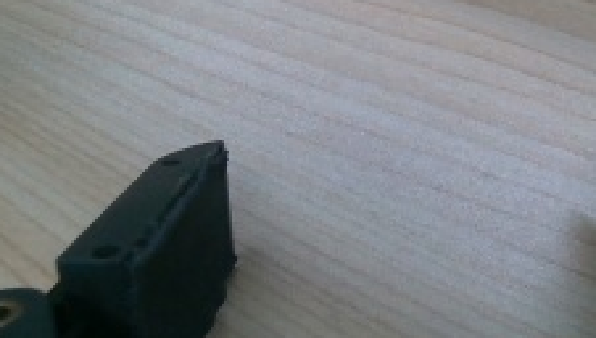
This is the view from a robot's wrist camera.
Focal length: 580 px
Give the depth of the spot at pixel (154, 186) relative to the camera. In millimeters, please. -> It's roughly 81 mm from the lens.
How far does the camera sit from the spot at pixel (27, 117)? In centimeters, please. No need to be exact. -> About 13 cm from the camera.
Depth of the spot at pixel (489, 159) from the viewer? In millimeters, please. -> Depth: 113 mm.
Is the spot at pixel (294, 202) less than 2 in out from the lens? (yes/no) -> No.
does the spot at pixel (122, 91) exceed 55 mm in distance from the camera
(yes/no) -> Yes.
